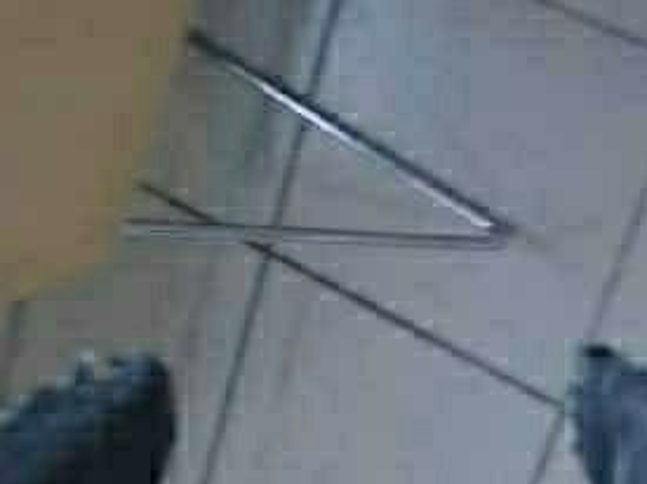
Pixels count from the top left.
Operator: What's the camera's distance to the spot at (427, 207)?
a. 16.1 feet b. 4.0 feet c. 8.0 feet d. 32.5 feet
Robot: b
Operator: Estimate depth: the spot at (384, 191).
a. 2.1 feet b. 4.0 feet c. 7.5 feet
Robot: b
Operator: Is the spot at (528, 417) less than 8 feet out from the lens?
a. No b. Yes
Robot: b
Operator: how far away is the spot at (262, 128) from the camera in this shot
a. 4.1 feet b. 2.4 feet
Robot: a
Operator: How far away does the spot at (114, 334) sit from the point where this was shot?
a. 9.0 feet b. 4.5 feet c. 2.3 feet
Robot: b
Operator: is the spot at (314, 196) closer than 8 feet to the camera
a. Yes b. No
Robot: a
